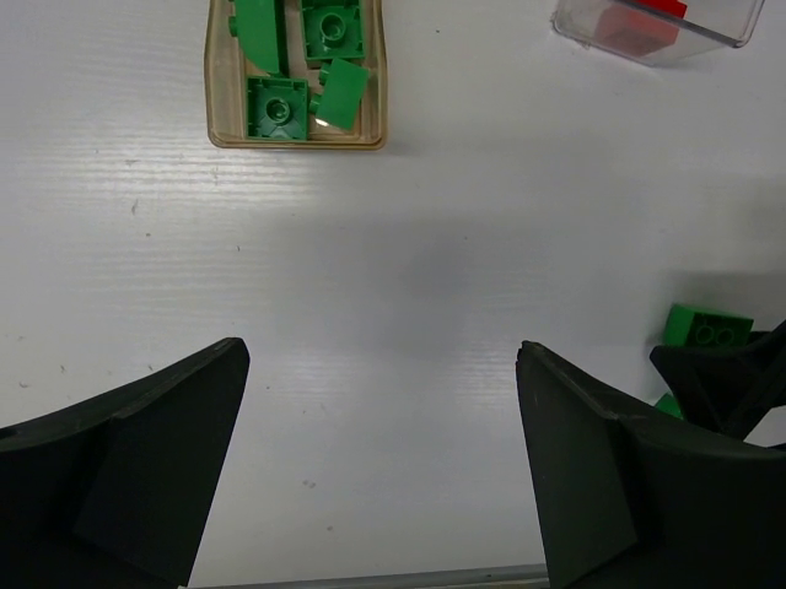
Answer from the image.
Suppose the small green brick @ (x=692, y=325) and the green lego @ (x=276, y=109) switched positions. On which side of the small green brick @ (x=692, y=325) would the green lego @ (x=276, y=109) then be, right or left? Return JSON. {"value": "right"}
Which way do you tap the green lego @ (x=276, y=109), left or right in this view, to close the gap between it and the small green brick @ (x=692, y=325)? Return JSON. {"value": "right"}
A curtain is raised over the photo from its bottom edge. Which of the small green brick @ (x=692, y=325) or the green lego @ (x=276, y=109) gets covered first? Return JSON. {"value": "the small green brick"}
